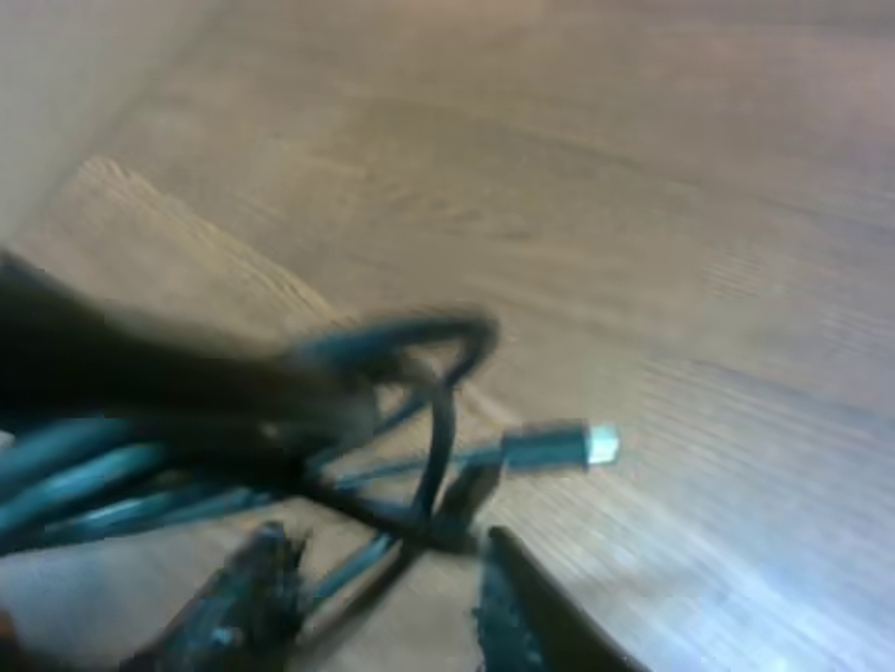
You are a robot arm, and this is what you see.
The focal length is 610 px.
> How far do the fingertips need to slide left or right to match up with the silvery-tipped plug at [599, 445]?
Right by 11.5 cm
> The silvery-tipped plug at [599, 445]: how far in front of the fingers, along the direction the hand points?
~22.1 cm
